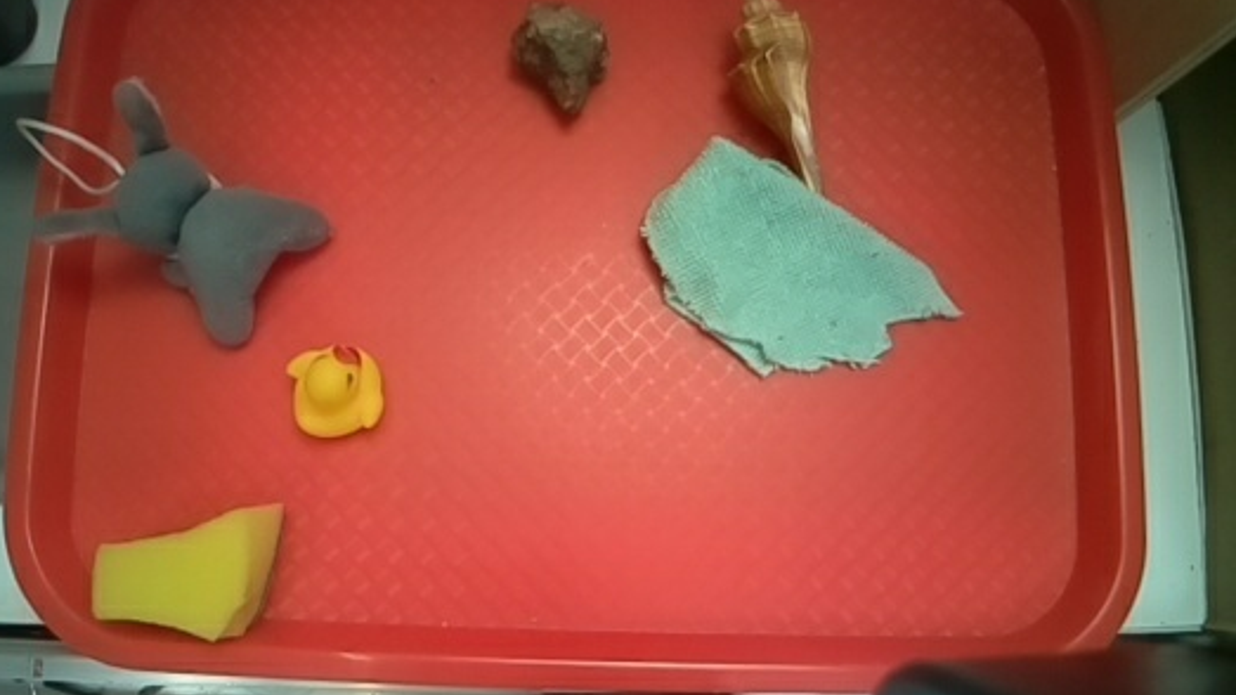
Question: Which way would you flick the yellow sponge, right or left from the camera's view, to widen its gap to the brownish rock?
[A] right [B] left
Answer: [B]

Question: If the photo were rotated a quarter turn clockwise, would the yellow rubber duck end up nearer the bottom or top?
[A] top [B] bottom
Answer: [A]

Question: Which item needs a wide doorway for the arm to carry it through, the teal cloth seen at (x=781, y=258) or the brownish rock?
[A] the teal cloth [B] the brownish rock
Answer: [A]

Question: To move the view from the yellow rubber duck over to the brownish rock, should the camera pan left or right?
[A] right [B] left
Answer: [A]

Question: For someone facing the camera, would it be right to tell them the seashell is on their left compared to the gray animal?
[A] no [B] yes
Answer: [B]

